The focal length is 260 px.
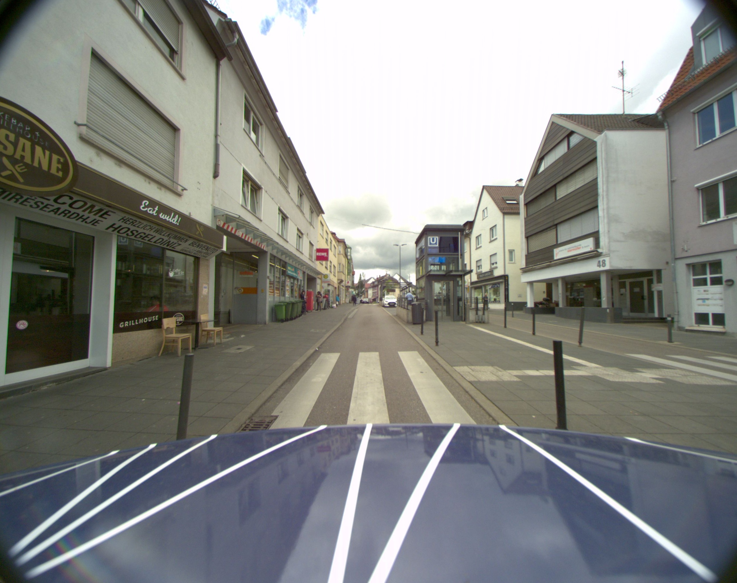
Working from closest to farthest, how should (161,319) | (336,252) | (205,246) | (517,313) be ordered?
(161,319) < (205,246) < (517,313) < (336,252)

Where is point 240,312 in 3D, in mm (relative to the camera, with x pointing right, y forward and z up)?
(-5959, 11938, -852)

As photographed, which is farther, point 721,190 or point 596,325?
point 596,325

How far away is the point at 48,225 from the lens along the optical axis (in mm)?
3765

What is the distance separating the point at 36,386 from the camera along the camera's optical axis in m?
3.94

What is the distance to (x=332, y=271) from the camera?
3309cm

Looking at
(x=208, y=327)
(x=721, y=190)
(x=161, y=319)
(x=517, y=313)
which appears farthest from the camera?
(x=517, y=313)

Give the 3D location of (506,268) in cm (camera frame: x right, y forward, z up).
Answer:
(1282, 2422, 246)

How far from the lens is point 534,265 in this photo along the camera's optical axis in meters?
20.1

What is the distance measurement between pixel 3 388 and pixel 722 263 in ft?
61.3

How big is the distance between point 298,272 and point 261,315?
5546 mm

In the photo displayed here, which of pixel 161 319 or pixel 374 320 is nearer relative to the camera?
pixel 161 319

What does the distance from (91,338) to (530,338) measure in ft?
38.8

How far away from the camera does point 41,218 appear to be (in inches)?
144

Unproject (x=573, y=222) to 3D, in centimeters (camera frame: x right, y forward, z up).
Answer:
(1283, 1627, 449)

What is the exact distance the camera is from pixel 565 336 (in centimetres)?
1073

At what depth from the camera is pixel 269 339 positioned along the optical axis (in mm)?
9028

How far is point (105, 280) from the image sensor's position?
4.67m

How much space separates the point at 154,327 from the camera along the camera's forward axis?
5735mm

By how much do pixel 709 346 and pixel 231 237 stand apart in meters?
16.0

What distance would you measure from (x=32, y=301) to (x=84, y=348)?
184 inches

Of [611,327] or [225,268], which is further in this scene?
[611,327]

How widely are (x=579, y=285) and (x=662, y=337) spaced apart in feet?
41.9
